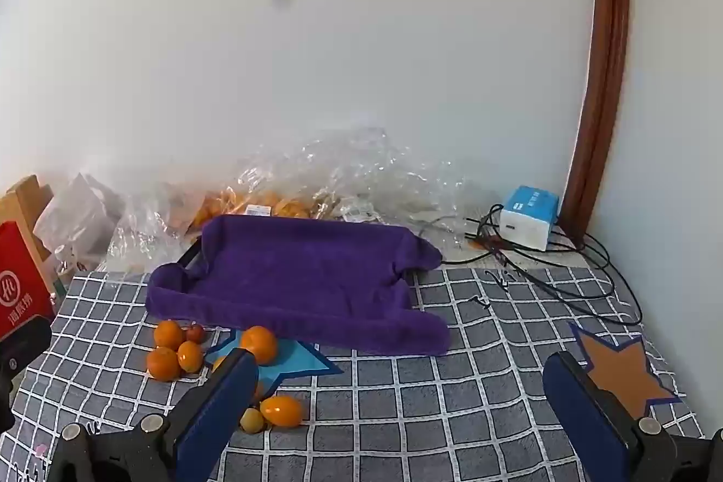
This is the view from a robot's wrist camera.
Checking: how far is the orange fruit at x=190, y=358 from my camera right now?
304mm
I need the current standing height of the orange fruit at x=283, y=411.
25mm
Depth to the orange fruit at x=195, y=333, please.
340mm
